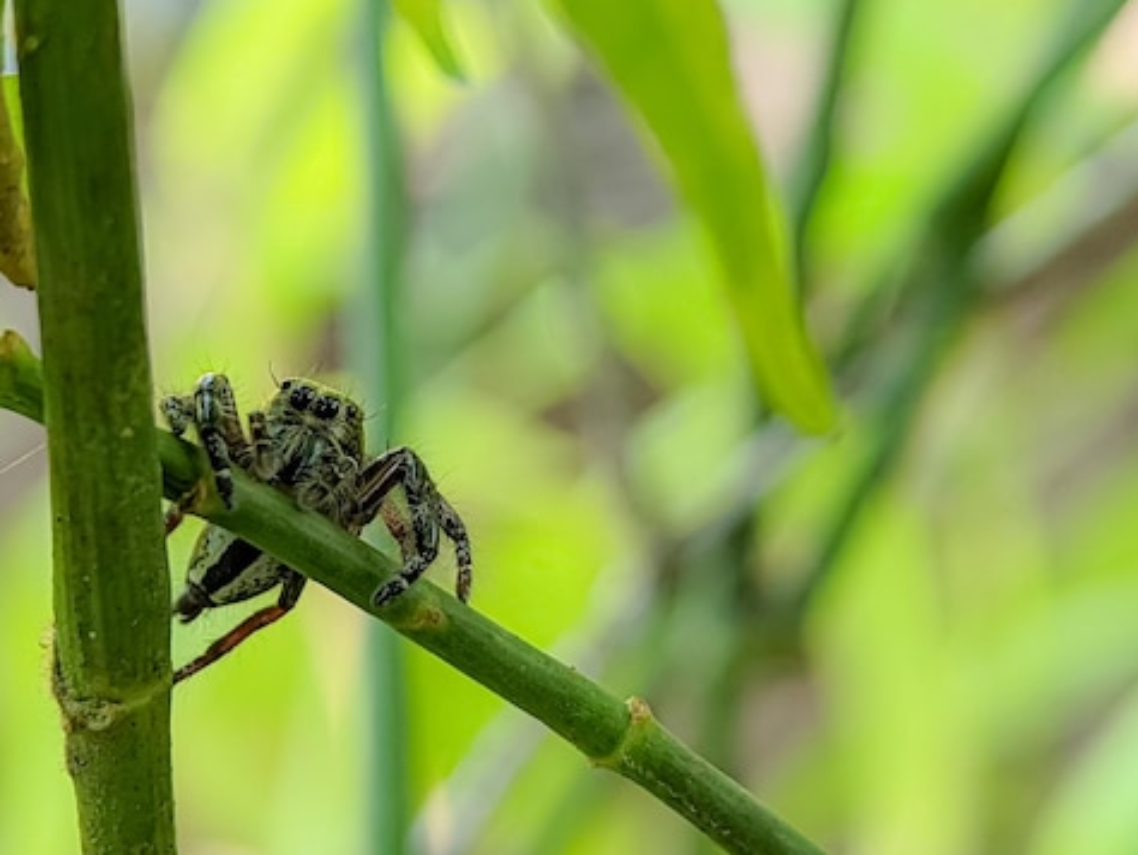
To grasp the jumping spider at 315,481, the gripper must open about 1 centimeter.
The camera sees the thin green stem at 827,106 at a depth of 16 centimeters.
The vector from the jumping spider at 315,481 to the thin green stem at 827,106 has a length of 6 centimeters.
By my estimate, the jumping spider at 315,481 is 10 centimeters from the camera.
